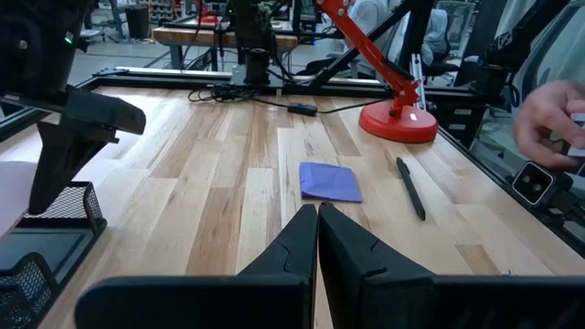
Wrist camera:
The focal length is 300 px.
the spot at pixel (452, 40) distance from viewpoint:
3282 millimeters
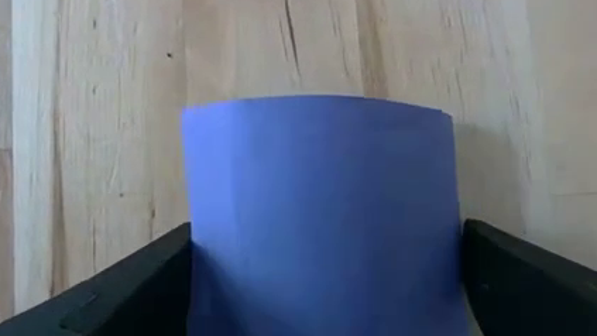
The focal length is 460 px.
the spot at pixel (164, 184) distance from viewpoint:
106 millimeters
